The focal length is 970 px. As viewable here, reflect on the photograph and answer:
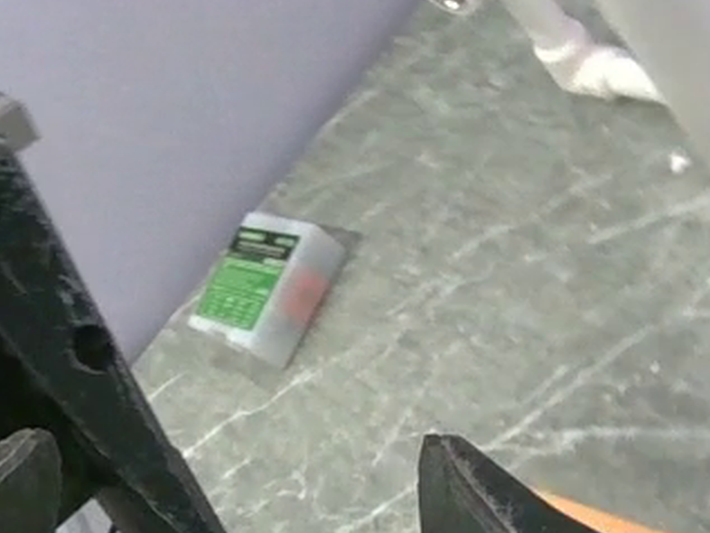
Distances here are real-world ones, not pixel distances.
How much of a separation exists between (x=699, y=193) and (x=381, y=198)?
250 mm

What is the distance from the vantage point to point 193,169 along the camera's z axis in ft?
2.745

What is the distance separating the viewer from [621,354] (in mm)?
566

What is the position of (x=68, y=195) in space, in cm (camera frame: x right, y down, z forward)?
(-23.6, -5.8, 78.6)

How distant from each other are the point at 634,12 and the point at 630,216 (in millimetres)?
486

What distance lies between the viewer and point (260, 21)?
0.815 meters

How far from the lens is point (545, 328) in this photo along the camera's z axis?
60.8cm

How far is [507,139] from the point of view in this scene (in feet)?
2.332

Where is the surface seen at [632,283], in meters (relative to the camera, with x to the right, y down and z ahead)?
(0.161, 0.011, 0.585)

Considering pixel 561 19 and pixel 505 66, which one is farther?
pixel 505 66

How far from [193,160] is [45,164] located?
0.128 meters

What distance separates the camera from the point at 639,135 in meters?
0.638

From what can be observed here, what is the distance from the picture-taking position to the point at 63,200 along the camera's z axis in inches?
30.91

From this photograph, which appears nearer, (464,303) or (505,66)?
(464,303)

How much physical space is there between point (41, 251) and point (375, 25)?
0.734 m

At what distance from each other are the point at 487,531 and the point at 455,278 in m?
0.576

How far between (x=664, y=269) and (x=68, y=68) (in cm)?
46.1

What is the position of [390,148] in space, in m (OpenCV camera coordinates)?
(0.026, -0.092, 0.784)

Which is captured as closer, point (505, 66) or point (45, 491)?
point (45, 491)

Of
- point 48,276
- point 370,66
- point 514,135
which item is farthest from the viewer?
point 370,66

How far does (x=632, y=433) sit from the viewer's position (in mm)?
537

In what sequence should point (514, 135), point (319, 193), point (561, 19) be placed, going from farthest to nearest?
point (319, 193), point (514, 135), point (561, 19)

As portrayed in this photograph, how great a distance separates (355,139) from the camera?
2.686ft
